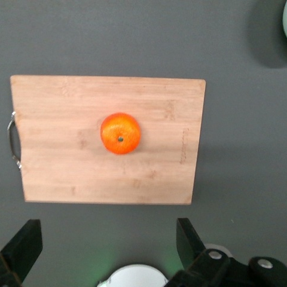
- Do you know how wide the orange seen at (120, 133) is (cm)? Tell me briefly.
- 6.4 cm, roughly.
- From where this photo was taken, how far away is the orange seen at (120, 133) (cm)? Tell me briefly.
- It's roughly 36.4 cm from the lens.
